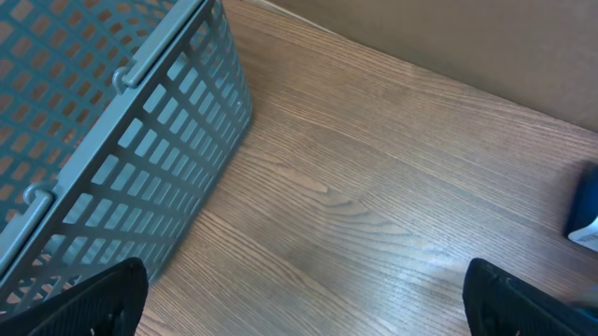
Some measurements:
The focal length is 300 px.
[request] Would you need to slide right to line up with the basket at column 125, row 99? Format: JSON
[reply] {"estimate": false}
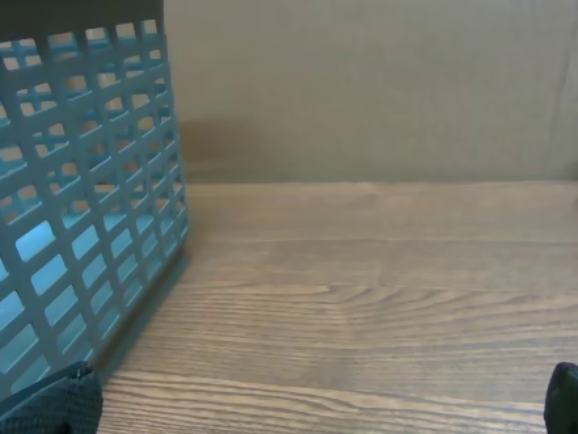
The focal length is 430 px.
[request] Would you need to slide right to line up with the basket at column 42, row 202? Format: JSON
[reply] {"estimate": false}
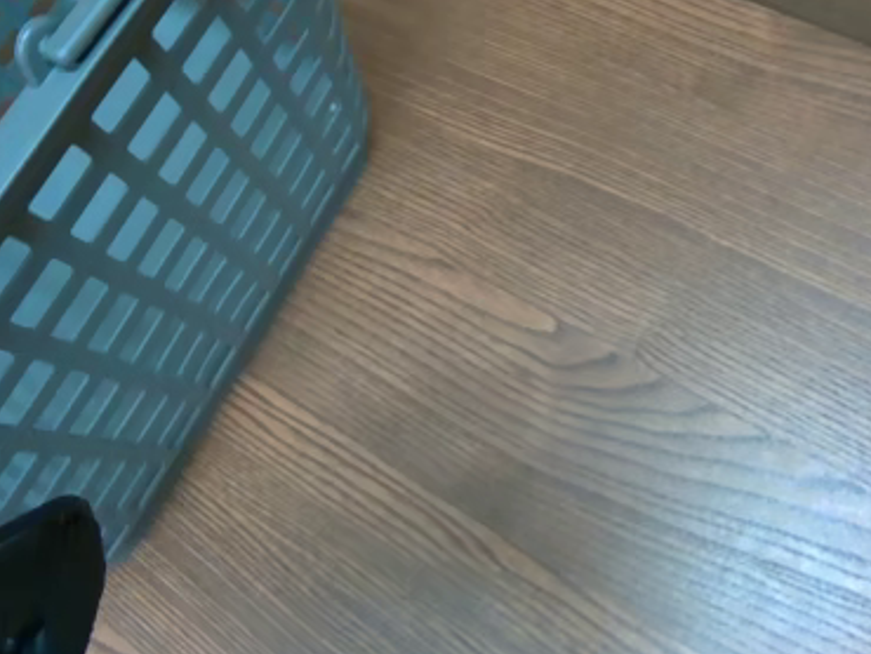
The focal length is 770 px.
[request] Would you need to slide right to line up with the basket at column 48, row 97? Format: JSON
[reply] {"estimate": false}
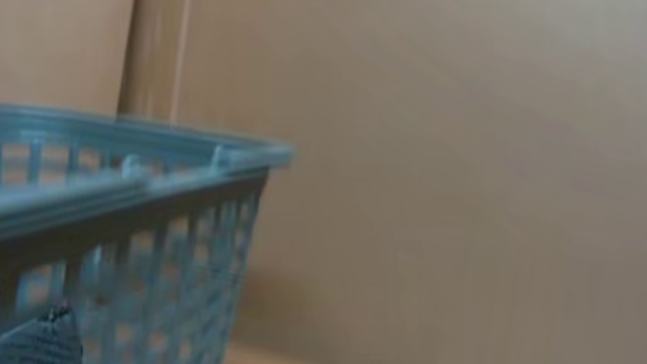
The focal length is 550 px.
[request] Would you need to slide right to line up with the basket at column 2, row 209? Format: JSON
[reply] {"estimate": false}
